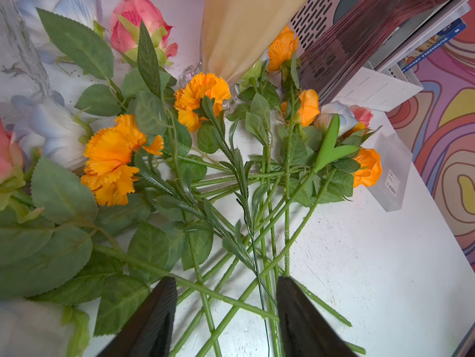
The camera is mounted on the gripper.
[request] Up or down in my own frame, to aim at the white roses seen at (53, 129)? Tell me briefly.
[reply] Direction: up.
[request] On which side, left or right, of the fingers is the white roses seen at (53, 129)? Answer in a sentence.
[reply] I'm going with left.
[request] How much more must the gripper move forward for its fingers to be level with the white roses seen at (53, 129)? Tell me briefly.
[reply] 3.5 in or so.
